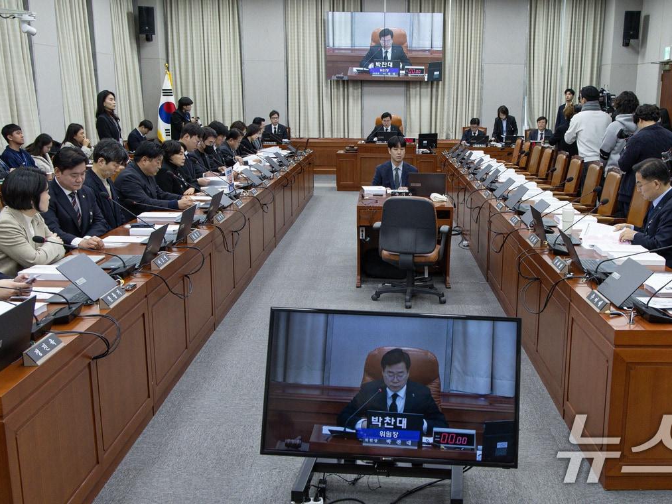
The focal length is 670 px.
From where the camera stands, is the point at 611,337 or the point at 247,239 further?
the point at 247,239

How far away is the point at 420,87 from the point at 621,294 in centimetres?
994

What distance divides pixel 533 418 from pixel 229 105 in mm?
9905

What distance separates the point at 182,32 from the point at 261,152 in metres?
4.49

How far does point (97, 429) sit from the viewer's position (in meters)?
2.38

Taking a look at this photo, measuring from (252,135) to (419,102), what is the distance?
4.04 meters

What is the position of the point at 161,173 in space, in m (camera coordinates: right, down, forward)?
(-1.34, -0.61, 5.25)

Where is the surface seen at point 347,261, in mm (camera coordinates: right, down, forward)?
(100, 84, 5886)

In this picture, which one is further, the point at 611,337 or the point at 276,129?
the point at 276,129

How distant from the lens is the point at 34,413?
192 cm

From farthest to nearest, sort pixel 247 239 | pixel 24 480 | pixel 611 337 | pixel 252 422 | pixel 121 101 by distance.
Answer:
pixel 121 101 → pixel 247 239 → pixel 252 422 → pixel 611 337 → pixel 24 480

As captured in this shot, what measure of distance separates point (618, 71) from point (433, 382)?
10668 mm

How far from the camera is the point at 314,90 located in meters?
11.9

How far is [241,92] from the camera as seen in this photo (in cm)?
1197

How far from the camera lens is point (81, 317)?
237 centimetres

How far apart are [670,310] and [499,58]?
10.1 metres

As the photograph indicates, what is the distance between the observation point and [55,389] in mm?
2038

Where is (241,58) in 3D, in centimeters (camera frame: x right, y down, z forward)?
(-166, -338, 1185)

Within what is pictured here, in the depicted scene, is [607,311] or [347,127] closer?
[607,311]

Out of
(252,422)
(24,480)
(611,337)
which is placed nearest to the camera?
(24,480)

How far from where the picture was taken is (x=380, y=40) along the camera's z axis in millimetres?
11420

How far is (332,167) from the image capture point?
11773 millimetres

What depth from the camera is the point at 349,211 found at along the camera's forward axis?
8.33m
